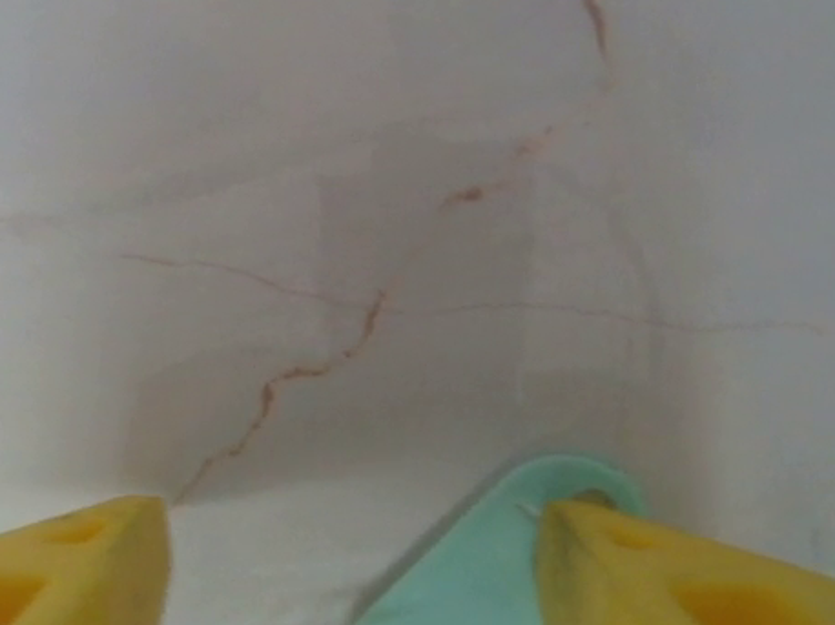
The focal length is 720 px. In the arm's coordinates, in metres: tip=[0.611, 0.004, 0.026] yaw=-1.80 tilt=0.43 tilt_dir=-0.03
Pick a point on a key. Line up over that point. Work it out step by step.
Key: pixel (493, 604)
Going straight down, the gripper lands at: (356, 515)
Error right in the picture ≈ 0.018 m
Error up in the picture ≈ -0.012 m
Picture right, in the arm's axes = (cos(yaw), sin(yaw)) = (cos(-1.80), sin(-1.80)) = (-0.227, -0.974)
Picture up, in the arm's axes = (-sin(yaw), cos(yaw)) = (0.974, -0.227)
Move = error right * picture right + error up * picture up = 0.018 * (-0.227, -0.974) + (-0.012) * (0.974, -0.227) = (-0.016, -0.015) m
Target = tip + move = (0.611, 0.004) + (-0.016, -0.015) = (0.595, -0.011) m
Length of the move = sqrt((-0.016)^2 + (-0.015)^2) = 0.022 m
Lined up already (within 0.02 m)? 0.022 >= 0.02, so no
